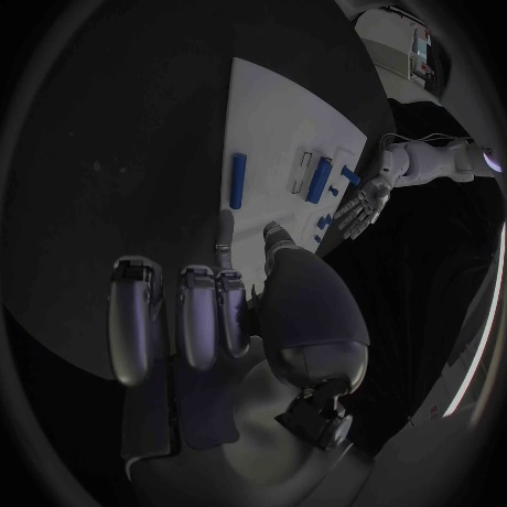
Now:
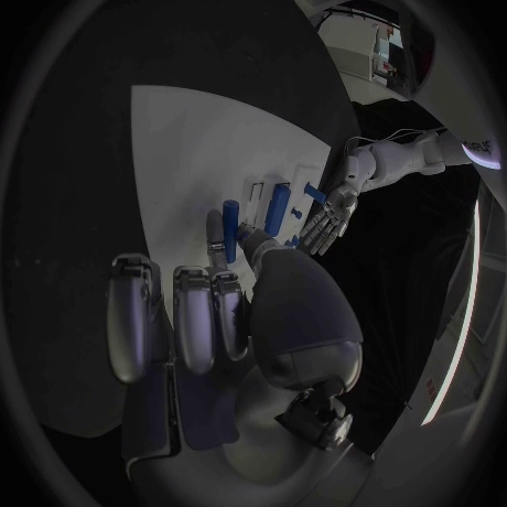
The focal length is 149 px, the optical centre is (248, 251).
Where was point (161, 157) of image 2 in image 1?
[244, 111]
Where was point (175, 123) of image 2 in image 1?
[257, 90]
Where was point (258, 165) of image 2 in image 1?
[308, 139]
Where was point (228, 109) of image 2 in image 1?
[292, 89]
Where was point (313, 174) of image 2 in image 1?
[350, 159]
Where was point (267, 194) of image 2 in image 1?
[313, 164]
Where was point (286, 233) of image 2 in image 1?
[322, 208]
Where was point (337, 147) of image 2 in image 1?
[373, 139]
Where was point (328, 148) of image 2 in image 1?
[365, 138]
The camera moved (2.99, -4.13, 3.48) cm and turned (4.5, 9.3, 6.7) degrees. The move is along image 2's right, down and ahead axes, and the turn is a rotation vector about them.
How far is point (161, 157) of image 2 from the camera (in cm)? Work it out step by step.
Match in image 1: (244, 111)
Lens distortion: too large to triangulate
Depth ≈ 9.3 cm
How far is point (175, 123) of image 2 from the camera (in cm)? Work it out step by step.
Match in image 1: (257, 90)
Lens distortion: too large to triangulate
Depth ≈ 8.8 cm
